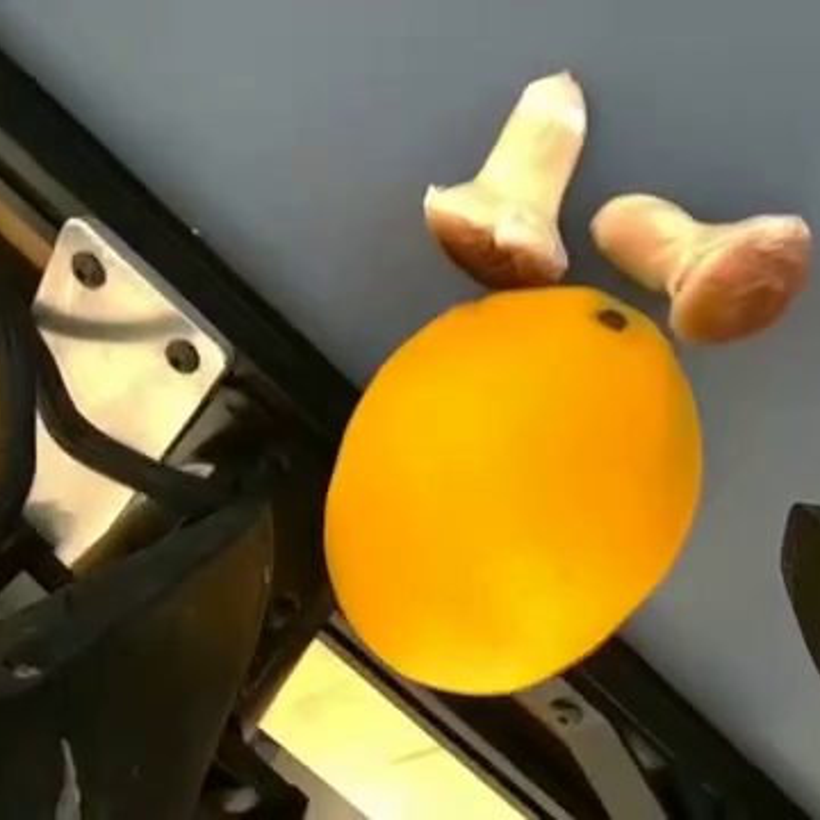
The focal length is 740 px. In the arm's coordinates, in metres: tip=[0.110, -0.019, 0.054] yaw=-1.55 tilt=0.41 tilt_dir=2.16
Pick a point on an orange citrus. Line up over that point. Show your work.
Orange citrus: at (518, 488)
Spot straight below the gripper: (528, 510)
Offset right in the image ~ -0.003 m
Offset up in the image ~ 0.002 m
Image right, in the arm's axes = (cos(yaw), sin(yaw)) = (cos(-1.55), sin(-1.55)) = (0.021, -1.000)
Image up, in the arm's axes = (-sin(yaw), cos(yaw)) = (1.000, 0.021)
Move = offset right * image right + offset up * image up = -0.003 * (0.021, -1.000) + 0.002 * (1.000, 0.021) = (0.002, 0.003) m
New position = tip + move = (0.110, -0.019) + (0.002, 0.003) = (0.112, -0.016) m
Length of the move = sqrt(0.002**2 + 0.003**2) = 0.004 m
Lined up before the move (within 0.02 m)? 0.004 < 0.02, so yes
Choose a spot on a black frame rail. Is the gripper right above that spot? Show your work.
Black frame rail: at (187, 256)
Spot straight below the gripper: (528, 510)
Offset right in the image ~ -0.110 m
Offset up in the image ~ 0.007 m
Image right, in the arm's axes = (cos(yaw), sin(yaw)) = (cos(-1.55), sin(-1.55)) = (0.021, -1.000)
Image up, in the arm's axes = (-sin(yaw), cos(yaw)) = (1.000, 0.021)
Move = offset right * image right + offset up * image up = -0.110 * (0.021, -1.000) + 0.007 * (1.000, 0.021) = (0.005, 0.110) m
New position = tip + move = (0.110, -0.019) + (0.005, 0.110) = (0.115, 0.091) m
Length of the move = sqrt(0.005**2 + 0.110**2) = 0.110 m
Lined up (within 0.02 m)? 0.110 >= 0.02, so no
